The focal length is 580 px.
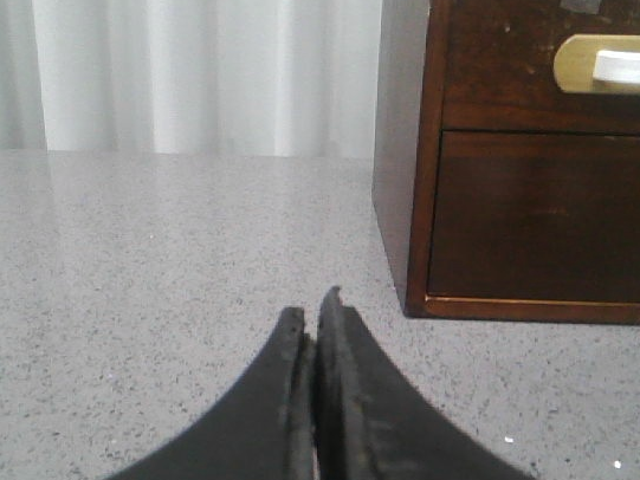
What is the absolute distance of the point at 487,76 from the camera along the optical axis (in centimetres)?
30.6

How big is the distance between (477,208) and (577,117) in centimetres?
7.2

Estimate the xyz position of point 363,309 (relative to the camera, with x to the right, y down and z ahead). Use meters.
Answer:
(0.028, 0.044, 0.368)

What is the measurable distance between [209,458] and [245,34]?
714 mm

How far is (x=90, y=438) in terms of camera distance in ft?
0.843

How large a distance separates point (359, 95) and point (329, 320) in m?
0.666

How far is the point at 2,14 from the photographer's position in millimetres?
714

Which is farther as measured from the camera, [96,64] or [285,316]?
[96,64]

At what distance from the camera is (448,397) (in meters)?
0.287

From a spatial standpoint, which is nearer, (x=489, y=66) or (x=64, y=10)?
(x=489, y=66)

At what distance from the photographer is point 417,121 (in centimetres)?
32.1

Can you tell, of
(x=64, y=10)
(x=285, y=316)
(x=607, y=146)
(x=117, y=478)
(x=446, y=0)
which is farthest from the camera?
(x=64, y=10)

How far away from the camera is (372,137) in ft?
2.530

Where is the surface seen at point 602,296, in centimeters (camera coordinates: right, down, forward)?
(16.9, 3.3, 35.1)

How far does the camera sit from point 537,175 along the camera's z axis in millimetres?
324

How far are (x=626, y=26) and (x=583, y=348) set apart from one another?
0.175 meters

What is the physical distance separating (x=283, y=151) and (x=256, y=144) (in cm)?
3.7

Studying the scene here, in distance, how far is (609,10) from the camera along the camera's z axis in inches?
11.55

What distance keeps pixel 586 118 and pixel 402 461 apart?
295mm

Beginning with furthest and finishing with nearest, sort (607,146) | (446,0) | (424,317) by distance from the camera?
(424,317) → (607,146) → (446,0)

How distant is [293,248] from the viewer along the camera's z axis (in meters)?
0.461

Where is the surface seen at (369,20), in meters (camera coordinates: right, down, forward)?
(0.062, -0.273, 0.713)

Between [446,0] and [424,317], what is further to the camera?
[424,317]
